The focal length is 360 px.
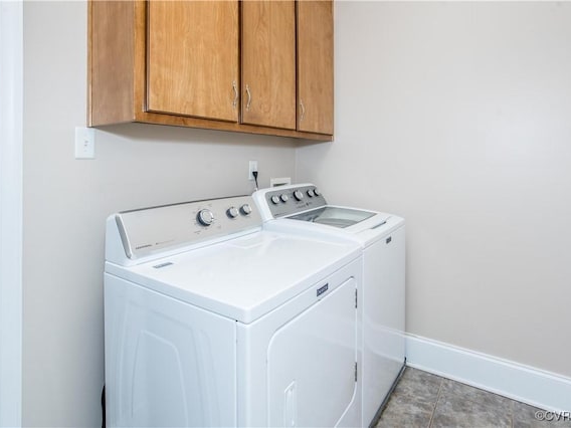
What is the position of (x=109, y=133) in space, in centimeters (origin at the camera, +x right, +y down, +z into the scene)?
(-68, -31, 135)

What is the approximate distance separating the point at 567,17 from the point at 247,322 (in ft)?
6.49

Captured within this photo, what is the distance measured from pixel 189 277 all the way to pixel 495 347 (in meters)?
1.75

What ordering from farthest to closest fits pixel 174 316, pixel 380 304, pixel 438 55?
pixel 438 55
pixel 380 304
pixel 174 316

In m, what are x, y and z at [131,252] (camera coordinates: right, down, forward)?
(-0.49, 0.12, 1.12)

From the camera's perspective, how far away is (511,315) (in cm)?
190

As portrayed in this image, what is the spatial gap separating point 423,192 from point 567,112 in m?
0.73

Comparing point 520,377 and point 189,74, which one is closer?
point 189,74

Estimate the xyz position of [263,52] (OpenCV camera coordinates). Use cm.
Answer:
(-10, -73, 162)

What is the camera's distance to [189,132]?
1691mm

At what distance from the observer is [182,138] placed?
65.3 inches

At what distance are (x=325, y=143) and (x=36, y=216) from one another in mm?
1696

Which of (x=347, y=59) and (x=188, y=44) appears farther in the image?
(x=347, y=59)

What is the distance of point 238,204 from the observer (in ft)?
5.34

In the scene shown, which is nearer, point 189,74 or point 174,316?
point 174,316

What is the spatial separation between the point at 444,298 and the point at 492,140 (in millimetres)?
903

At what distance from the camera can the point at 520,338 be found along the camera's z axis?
1879mm

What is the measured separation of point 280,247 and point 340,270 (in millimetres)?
270

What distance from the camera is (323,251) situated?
134 centimetres

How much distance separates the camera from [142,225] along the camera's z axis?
1183mm

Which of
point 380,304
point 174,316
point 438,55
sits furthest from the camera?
point 438,55

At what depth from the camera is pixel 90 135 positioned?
51.0 inches

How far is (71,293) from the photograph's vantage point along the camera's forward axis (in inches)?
50.5
